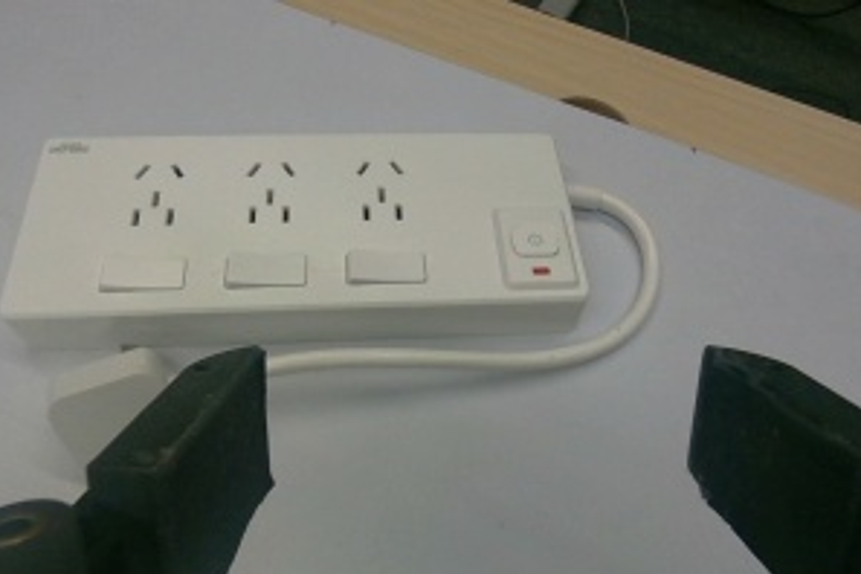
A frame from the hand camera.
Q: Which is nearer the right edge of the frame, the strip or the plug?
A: The strip
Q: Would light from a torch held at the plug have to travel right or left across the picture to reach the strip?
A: Right
